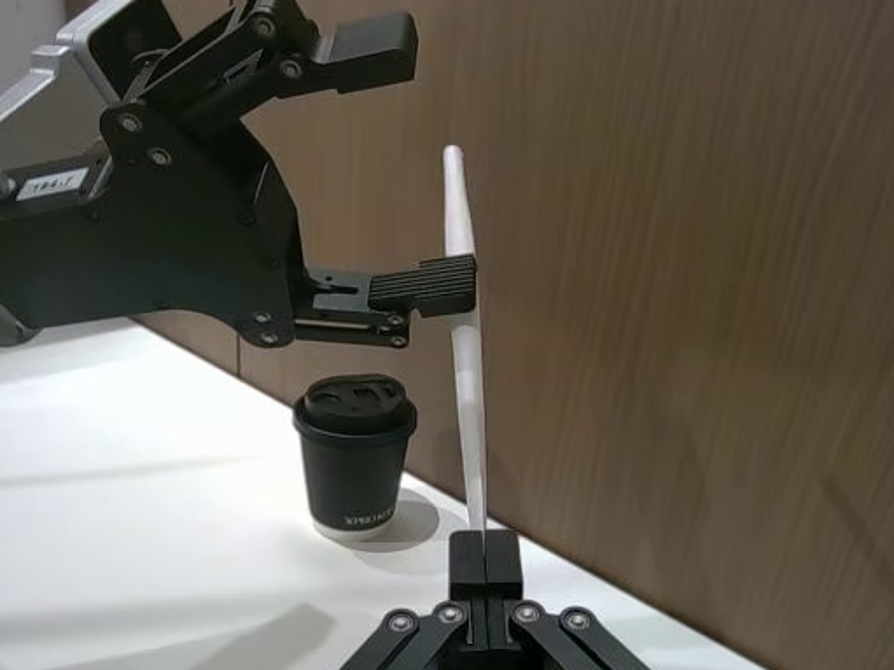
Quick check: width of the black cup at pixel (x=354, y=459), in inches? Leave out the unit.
2.9
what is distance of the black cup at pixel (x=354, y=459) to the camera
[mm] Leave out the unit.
466
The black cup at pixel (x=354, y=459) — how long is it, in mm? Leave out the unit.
113
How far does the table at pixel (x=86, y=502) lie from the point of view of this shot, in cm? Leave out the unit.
52.0
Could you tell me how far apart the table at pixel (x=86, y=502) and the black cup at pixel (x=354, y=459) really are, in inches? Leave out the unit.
8.7
